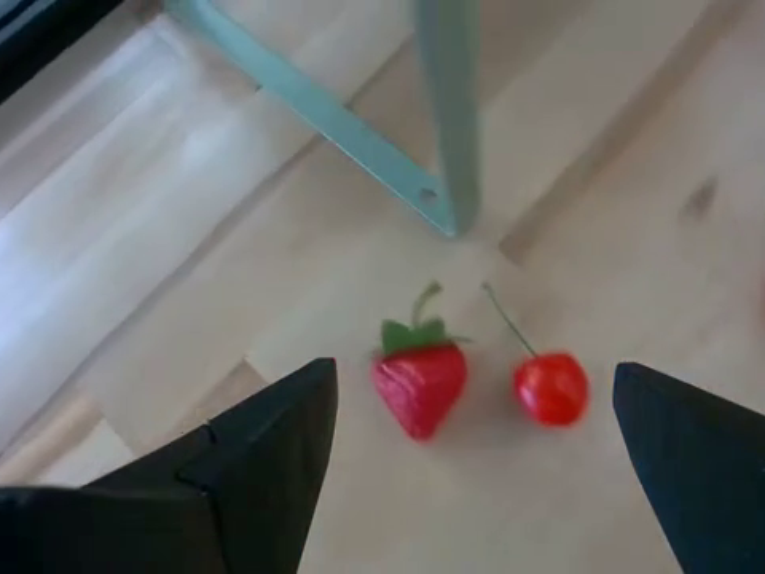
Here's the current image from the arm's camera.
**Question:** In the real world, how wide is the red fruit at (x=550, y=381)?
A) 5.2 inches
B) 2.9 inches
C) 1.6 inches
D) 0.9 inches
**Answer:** D) 0.9 inches

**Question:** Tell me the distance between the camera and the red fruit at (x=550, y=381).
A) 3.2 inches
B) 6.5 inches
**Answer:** B) 6.5 inches

